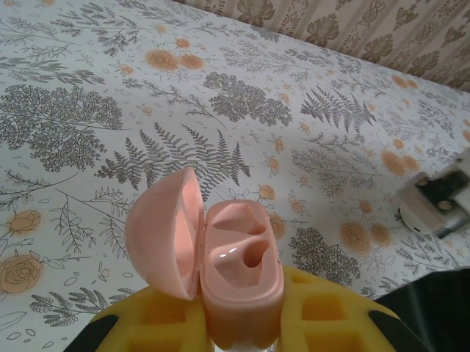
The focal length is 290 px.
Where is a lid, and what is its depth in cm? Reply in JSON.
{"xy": [163, 234], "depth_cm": 6.2}
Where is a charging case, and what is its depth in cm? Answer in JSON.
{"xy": [239, 268], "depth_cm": 7.4}
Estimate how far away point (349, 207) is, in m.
0.354
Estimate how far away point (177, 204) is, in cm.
6.9
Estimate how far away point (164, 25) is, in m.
0.417
